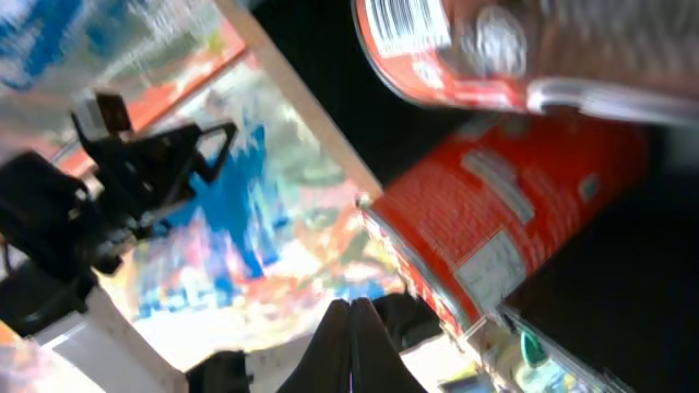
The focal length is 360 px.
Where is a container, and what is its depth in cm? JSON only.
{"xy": [476, 216], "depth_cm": 13.1}
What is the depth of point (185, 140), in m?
0.310
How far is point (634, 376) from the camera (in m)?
0.114
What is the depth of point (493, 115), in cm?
14.7
